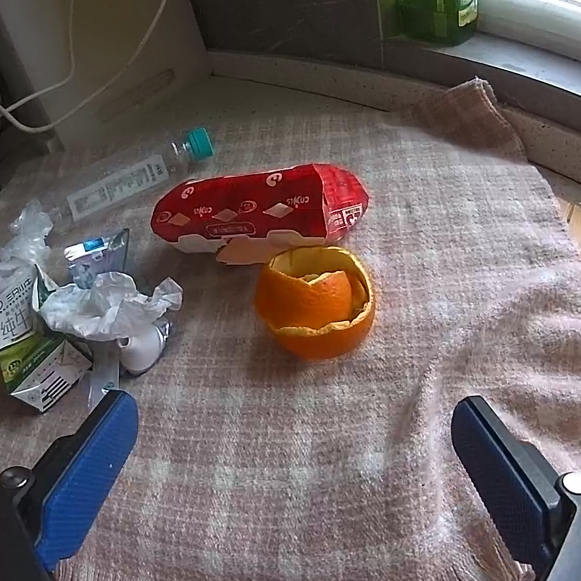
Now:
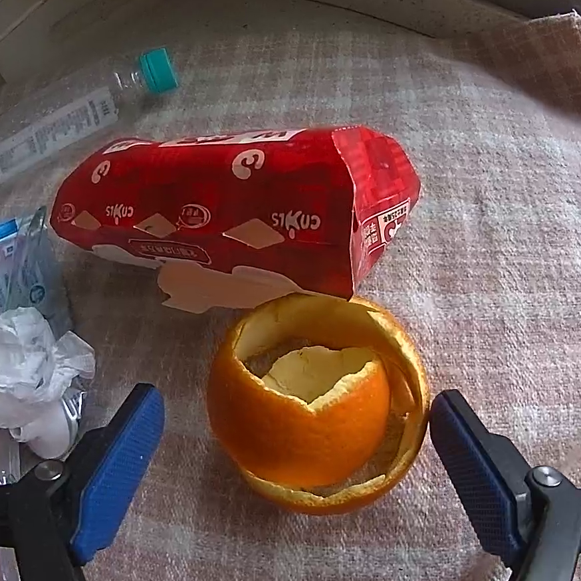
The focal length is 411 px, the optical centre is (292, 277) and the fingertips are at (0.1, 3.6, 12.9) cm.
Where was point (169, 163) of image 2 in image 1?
[230, 184]
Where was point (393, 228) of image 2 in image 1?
[352, 218]
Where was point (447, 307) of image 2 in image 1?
[388, 260]
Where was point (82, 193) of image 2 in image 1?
[176, 204]
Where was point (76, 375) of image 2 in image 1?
[170, 304]
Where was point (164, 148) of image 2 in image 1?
[226, 178]
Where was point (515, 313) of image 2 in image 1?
[431, 260]
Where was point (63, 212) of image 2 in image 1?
[161, 216]
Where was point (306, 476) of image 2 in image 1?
[308, 322]
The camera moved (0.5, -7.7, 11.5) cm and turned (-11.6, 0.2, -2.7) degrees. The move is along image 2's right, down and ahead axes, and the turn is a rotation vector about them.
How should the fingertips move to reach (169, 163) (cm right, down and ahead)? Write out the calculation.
In image 1: (230, 184)
Lens distortion: small
With the camera's turn undone = (230, 184) rotated by (11.6, -0.2, 2.7) degrees = (231, 88)
Shift in y = 88 - 163 = -75 px
Pixels from centre = 88 - 277 = -189 px
Depth = (focal length * move down - pixels from centre * move ahead) / shift = (411 * (-7.7) - (-189) * 11.5) / (-75) = (-3164.7 - (-2173.5)) / (-75) = -991.2 / (-75) = 13.2 cm
Right of the camera: about -4.2 cm
Down from the camera: about -3.9 cm
Offset = (right, down, depth) - fingertips = (-4.2, -3.9, 13.2) - (0.1, 3.6, 12.9) = (-4.3, -7.5, 0.3) cm
Between the fingers? no
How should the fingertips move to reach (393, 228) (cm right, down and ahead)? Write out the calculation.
In image 1: (352, 218)
Lens distortion: small
With the camera's turn undone = (352, 218) rotated by (11.6, -0.2, 2.7) degrees = (358, 132)
Shift in y = 132 - 228 = -96 px
Pixels from centre = 132 - 277 = -145 px
Depth = (focal length * move down - pixels from centre * move ahead) / shift = (411 * (-7.7) - (-145) * 11.5) / (-96) = (-3164.7 - (-1667.5)) / (-96) = -1497.2 / (-96) = 15.6 cm
Right of the camera = (x - centre x) * depth / focal length = (393 - 292) * 15.6 / 411 = 3.8 cm
Down from the camera = (y - centre y) * depth / focal length = (228 - 277) * 15.6 / 411 = -1.9 cm
Offset = (right, down, depth) - fingertips = (3.8, -1.9, 15.6) - (0.1, 3.6, 12.9) = (3.7, -5.5, 2.7) cm
Between the fingers? no
